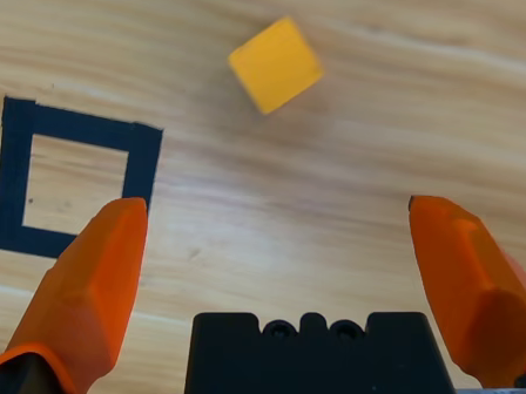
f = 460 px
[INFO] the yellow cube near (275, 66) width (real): 4.1 cm
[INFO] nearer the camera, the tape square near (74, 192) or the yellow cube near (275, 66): the yellow cube
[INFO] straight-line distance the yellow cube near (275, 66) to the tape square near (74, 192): 15.8 cm
